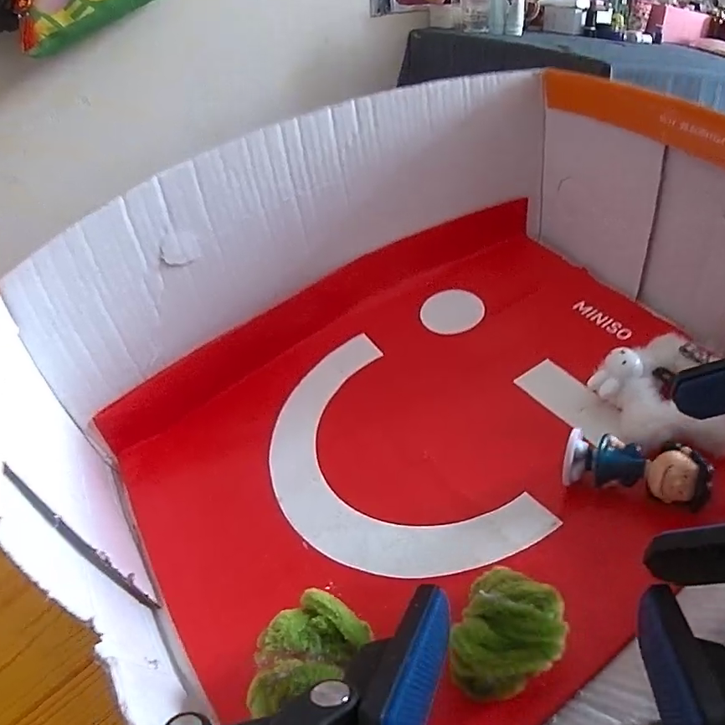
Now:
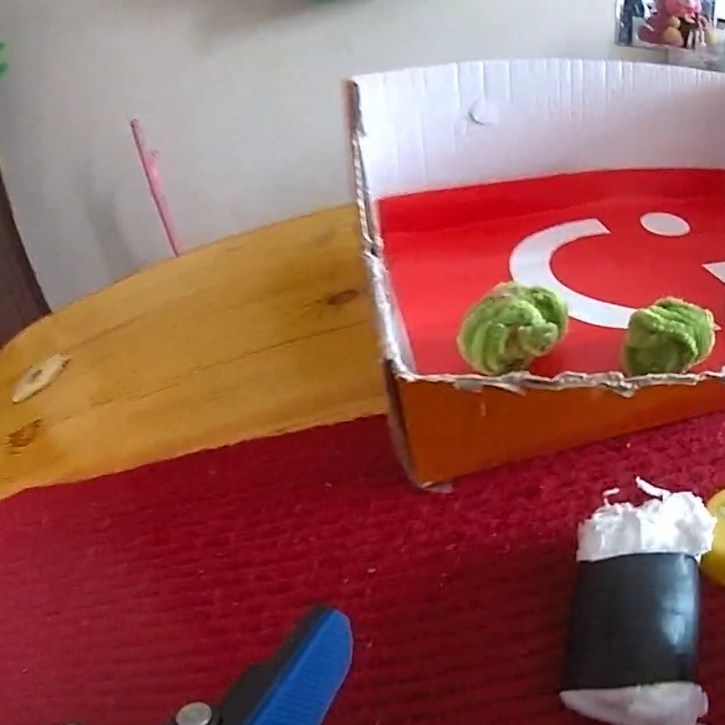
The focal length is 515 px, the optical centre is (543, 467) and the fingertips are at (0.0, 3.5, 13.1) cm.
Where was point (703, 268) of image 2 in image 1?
[517, 387]
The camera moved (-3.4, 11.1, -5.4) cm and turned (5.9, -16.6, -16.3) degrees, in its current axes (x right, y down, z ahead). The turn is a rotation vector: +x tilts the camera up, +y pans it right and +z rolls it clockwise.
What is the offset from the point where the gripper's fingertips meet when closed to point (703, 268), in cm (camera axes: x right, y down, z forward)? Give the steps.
Same point in image 1: (517, 387)
Lens distortion: too large to triangulate
Depth by eye ≈ 27.0 cm
Right of the camera ≈ 9.2 cm
Down from the camera ≈ -11.4 cm
From the fingertips = (right, down, depth) − fingertips = (9.2, -11.4, 27.0) − (0.0, 3.5, 13.1) = (9.2, -14.9, 13.9) cm
Would the fingertips close on that exact spot? no
